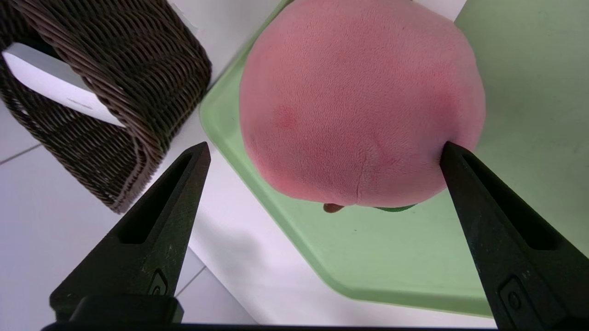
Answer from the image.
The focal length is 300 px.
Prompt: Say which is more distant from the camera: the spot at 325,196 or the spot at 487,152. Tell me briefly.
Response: The farther one is the spot at 487,152.

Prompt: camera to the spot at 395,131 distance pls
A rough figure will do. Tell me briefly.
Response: Its depth is about 12 cm.

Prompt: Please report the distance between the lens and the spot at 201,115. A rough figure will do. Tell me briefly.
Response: Somewhere near 30 cm.

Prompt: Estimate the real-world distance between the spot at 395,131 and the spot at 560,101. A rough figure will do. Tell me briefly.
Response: It comes to 8 cm.

